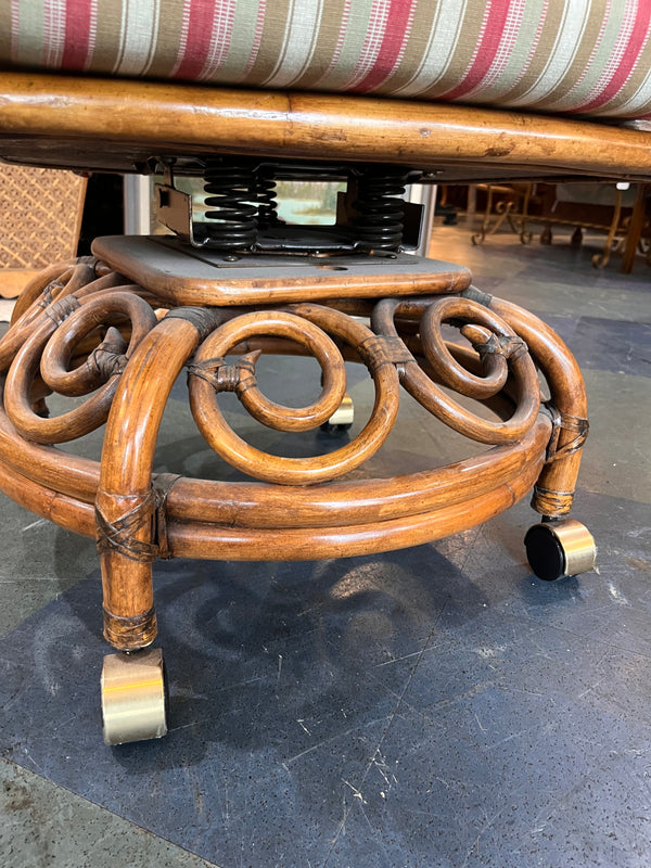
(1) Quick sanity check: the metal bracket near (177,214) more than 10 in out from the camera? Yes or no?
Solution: Yes
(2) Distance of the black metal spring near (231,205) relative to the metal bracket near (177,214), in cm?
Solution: 5.7 cm
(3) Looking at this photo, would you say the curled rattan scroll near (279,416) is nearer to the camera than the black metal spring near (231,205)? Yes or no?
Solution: Yes
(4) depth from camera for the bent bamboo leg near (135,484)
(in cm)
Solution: 64.5 cm
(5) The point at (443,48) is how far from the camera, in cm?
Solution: 60.3 cm
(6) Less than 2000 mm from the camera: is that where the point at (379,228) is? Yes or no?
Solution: Yes
